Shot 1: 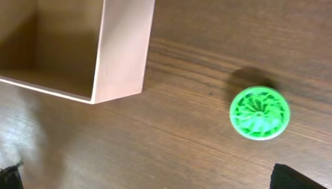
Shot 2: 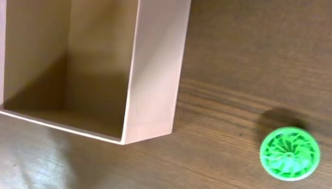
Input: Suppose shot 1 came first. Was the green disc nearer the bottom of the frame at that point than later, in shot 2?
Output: No.
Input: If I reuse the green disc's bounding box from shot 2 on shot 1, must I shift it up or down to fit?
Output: Up.
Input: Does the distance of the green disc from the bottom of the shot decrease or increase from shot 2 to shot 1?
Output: Increase.
